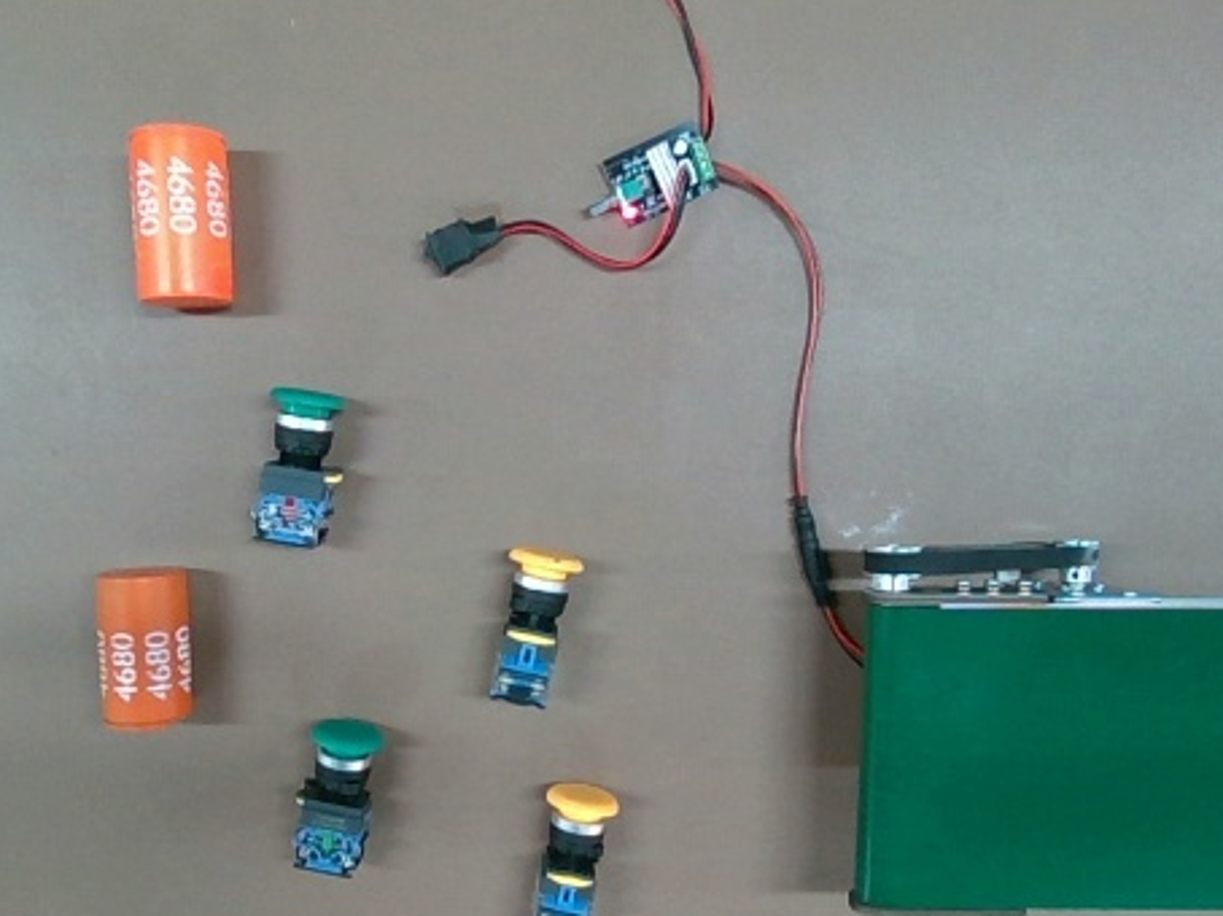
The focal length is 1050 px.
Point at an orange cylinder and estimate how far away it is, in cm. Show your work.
Position in the image: (184, 224)
Edges: (178, 124), (185, 307)
Size in the image = √((185 − 178)² + (307 − 124)²) = 183 px
Physical size ≈ 8.5 cm
Depth = focal length × physical size ÷ size in the image = 1050 × 8.5 ÷ 183 = 48.8 cm
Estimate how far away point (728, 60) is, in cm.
51.7
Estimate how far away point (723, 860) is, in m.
0.575
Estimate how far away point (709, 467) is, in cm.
54.6
